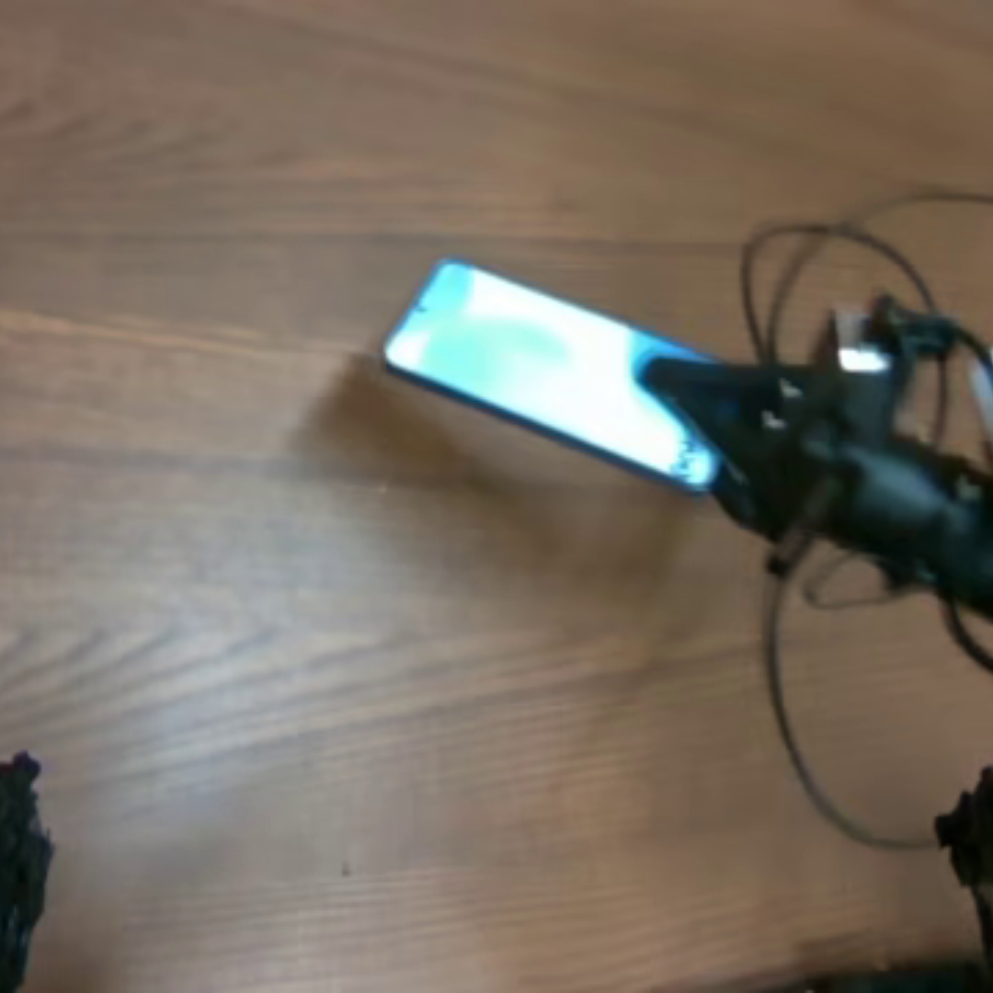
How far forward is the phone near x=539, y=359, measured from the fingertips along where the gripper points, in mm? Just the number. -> 332
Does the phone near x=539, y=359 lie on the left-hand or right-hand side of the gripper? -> right
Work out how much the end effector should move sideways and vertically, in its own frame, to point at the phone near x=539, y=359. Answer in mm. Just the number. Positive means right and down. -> 29, 54
